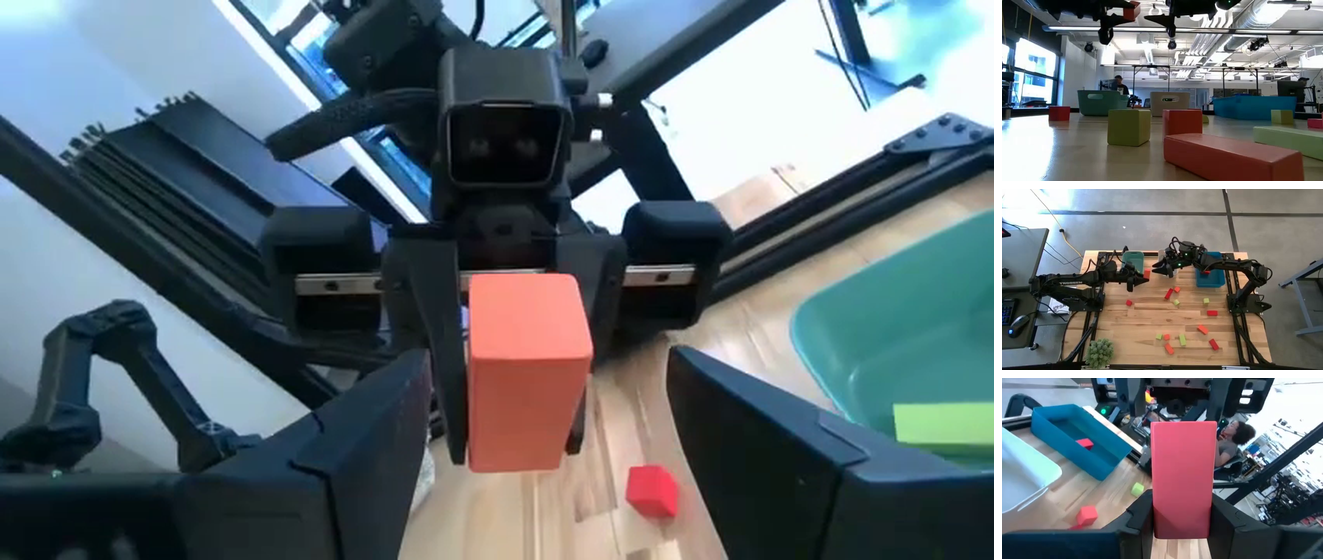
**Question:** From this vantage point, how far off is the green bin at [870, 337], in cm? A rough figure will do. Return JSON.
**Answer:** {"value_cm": 38}

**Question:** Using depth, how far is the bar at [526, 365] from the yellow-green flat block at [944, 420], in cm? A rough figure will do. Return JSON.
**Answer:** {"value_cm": 34}

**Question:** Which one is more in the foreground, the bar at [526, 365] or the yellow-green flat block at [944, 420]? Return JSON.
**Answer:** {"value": "bar"}

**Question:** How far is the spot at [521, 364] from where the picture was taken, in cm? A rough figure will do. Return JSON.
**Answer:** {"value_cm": 13}

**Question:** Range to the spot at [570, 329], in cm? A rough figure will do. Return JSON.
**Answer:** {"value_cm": 14}

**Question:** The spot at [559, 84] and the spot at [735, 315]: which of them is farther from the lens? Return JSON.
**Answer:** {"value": "spot at [735, 315]"}

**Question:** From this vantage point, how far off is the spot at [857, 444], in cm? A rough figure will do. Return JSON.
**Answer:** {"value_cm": 6}

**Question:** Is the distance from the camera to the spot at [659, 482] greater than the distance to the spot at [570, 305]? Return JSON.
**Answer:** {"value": true}

